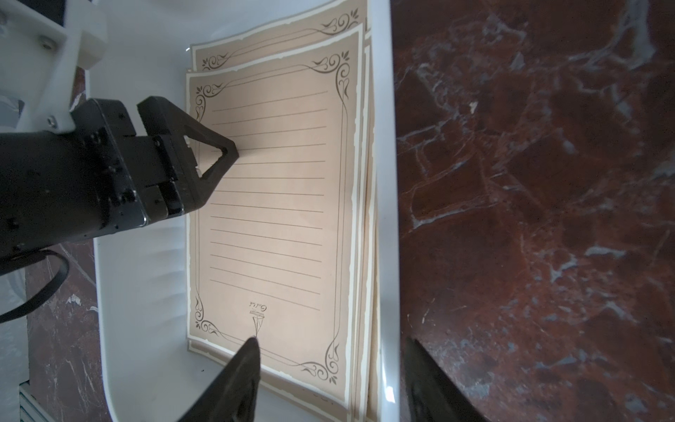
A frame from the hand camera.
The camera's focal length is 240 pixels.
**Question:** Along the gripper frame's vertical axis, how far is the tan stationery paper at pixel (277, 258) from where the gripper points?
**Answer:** 3.6 centimeters down

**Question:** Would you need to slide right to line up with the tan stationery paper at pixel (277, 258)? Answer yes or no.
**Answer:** no

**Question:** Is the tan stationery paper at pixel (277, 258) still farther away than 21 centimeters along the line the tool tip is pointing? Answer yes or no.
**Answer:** no

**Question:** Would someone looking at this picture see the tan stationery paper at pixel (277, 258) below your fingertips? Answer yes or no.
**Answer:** no

